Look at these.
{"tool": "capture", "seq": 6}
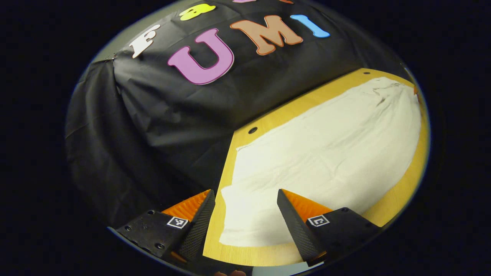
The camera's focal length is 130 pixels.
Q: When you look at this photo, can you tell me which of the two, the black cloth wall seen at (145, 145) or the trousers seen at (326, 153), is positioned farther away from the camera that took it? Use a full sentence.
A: Comparing the black cloth wall seen at (145, 145) with the trousers seen at (326, 153), the object at greater depth is the black cloth wall.
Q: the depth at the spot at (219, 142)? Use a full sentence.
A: The range from the camera to the spot at (219, 142) is 69.9cm.
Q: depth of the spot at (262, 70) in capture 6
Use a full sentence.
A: From where the picture was taken, the spot at (262, 70) in capture 6 is about 51.2cm away.
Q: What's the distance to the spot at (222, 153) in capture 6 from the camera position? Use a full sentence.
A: The spot at (222, 153) in capture 6 lies at roughly 72.9cm from the camera.
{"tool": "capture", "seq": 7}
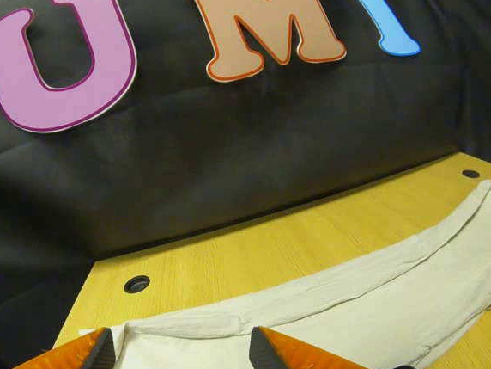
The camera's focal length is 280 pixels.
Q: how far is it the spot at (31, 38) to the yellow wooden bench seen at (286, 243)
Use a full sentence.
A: A straight line from the spot at (31, 38) to the yellow wooden bench seen at (286, 243) would be 60.4cm long.
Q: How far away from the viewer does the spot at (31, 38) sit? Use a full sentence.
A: The spot at (31, 38) appears at a camera distance of 29.6cm.
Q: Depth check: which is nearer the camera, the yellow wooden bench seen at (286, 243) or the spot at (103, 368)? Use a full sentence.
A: Of the yellow wooden bench seen at (286, 243) and the spot at (103, 368), nearest the camera position is the spot at (103, 368).
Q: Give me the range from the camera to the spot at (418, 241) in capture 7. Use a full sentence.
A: In camera coordinates, the spot at (418, 241) in capture 7 has a depth of 35.3cm.
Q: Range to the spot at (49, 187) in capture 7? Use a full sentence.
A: Relative to the camera, the spot at (49, 187) in capture 7 sits at a depth of 39.3cm.
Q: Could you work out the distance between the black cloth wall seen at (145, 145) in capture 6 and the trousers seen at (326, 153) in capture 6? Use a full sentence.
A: distance from the black cloth wall seen at (145, 145) in capture 6 to the trousers seen at (326, 153) in capture 6 is roughly 83.1cm
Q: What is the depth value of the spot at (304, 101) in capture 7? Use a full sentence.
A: Along the camera's viewing axis, the spot at (304, 101) in capture 7 is 49.9cm out.
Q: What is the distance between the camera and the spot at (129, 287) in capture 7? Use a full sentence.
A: The spot at (129, 287) in capture 7 is at a depth of 42.0cm.
